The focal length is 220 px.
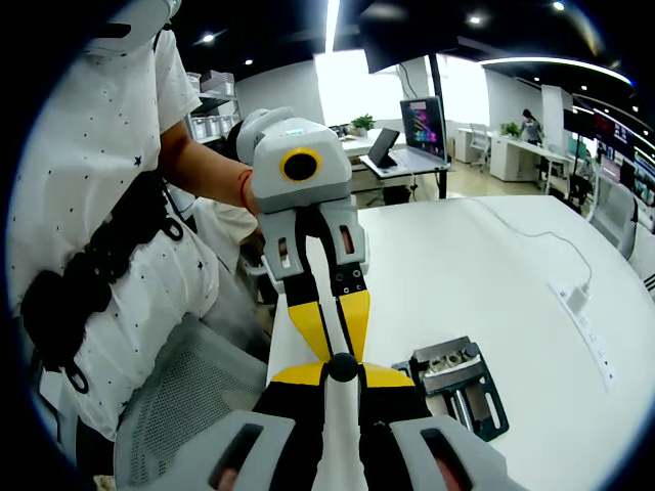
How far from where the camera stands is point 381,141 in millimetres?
734

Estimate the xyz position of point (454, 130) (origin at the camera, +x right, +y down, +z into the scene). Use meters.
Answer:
(2.291, -2.506, 3.213)

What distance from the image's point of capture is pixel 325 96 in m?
3.182

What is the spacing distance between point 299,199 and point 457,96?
469.2 cm

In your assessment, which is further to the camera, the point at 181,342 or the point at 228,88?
the point at 228,88

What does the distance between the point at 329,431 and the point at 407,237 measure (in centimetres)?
43.6

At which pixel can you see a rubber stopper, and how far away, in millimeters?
(342, 366), 118 millimeters

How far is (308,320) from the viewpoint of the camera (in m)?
0.135

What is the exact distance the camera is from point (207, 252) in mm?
283

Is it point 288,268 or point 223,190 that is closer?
point 288,268

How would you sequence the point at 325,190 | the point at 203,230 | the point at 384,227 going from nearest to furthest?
the point at 325,190 < the point at 384,227 < the point at 203,230

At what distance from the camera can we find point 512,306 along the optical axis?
0.289 m

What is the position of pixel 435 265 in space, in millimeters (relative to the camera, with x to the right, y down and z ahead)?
(202, 12, 413)

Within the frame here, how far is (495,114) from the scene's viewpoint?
2.806 metres

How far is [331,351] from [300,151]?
13.1 centimetres

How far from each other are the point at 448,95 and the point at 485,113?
905mm

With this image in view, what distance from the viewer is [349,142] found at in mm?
2104

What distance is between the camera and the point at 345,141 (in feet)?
7.409
